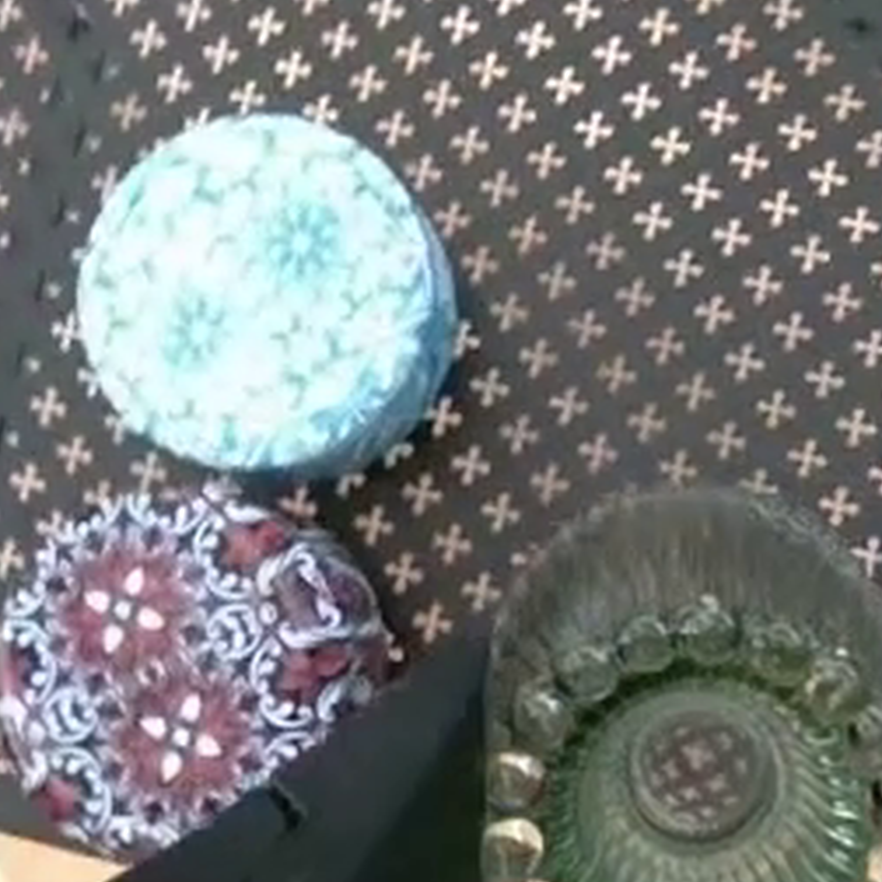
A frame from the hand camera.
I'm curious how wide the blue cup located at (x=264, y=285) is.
6.4 cm
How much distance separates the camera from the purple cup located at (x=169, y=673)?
18.5 cm
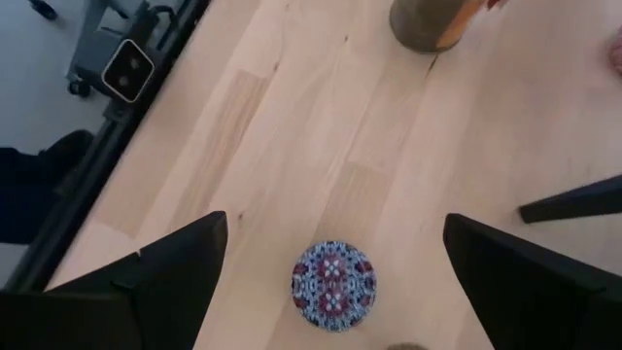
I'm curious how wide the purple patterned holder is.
6.1 cm
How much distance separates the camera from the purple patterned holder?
22.6 cm
